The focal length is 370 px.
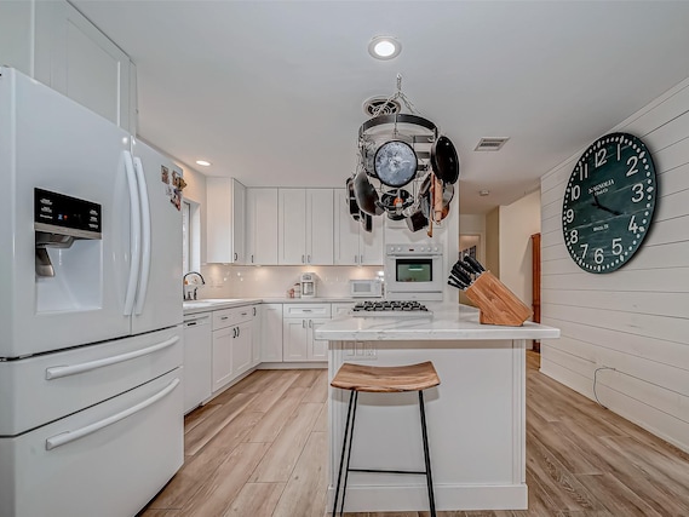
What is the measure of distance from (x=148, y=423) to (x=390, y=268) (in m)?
2.89

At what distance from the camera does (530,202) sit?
610cm

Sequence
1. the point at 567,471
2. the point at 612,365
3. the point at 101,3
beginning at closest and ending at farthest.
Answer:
1. the point at 101,3
2. the point at 567,471
3. the point at 612,365

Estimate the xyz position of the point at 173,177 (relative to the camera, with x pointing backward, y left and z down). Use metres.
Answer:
(-2.11, 0.94, -0.45)

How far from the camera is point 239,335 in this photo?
159 inches

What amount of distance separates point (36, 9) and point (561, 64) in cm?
254

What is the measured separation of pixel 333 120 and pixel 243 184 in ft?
7.80

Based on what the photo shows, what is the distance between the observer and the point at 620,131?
2892mm

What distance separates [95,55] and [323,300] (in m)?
3.32

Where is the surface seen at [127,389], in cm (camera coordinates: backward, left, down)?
(-169, 95, 58)

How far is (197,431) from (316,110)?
99.2 inches

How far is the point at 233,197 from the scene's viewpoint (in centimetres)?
460

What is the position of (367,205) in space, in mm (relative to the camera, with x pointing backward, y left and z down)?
(-2291, -143, -327)

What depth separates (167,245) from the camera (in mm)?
2002

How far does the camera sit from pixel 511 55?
2009 mm

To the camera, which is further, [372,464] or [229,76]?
[229,76]

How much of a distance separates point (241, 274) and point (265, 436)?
110 inches

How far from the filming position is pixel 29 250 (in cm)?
128

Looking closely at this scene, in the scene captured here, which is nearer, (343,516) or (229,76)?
(343,516)

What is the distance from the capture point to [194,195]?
4.26 metres

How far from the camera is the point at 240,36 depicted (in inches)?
75.3

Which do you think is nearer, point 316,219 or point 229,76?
point 229,76

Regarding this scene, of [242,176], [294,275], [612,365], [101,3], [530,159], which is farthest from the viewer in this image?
[294,275]
